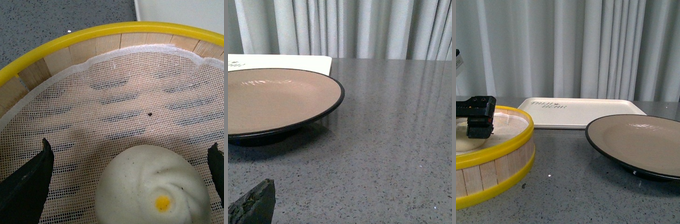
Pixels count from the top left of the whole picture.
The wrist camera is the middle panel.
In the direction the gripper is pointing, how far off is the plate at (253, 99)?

0.230 m

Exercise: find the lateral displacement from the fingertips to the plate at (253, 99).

left 0.138 m

